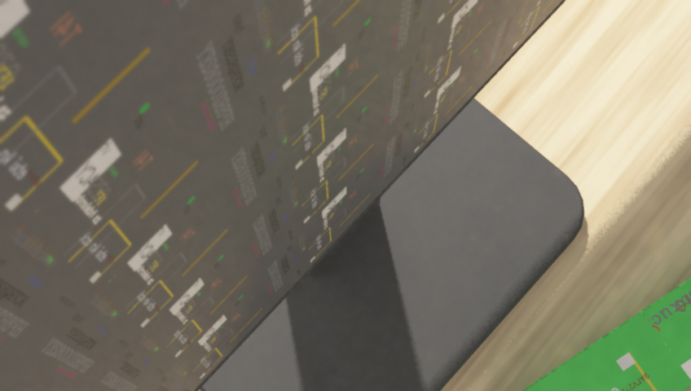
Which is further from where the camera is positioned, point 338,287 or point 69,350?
point 338,287

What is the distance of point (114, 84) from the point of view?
212mm

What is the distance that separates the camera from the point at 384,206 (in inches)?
23.70

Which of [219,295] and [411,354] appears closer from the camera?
[219,295]

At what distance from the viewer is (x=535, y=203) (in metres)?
0.60

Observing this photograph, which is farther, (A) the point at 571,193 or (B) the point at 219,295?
(A) the point at 571,193

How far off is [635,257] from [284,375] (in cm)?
20.2

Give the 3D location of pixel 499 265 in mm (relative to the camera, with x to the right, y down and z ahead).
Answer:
(83, 38, 593)

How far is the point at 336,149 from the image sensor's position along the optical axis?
15.34 inches

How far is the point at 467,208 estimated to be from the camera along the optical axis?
60.2 cm

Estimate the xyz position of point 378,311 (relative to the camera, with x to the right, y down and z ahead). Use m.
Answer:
(0.018, 0.062, 0.586)

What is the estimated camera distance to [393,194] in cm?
60.4

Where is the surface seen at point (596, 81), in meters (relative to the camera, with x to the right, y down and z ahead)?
(0.144, -0.065, 0.632)

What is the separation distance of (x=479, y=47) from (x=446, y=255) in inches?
6.31

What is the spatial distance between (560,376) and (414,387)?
0.250 feet

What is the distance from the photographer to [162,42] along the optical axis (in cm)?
21.6

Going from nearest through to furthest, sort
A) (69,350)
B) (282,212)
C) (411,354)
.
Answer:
(69,350) → (282,212) → (411,354)

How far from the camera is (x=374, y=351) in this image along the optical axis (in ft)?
1.90

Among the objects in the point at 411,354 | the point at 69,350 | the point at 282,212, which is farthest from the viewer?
the point at 411,354

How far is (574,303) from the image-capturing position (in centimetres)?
59.7

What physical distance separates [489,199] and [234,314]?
0.20m

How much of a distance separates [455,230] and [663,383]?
0.13m

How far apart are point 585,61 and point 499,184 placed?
9.4 cm
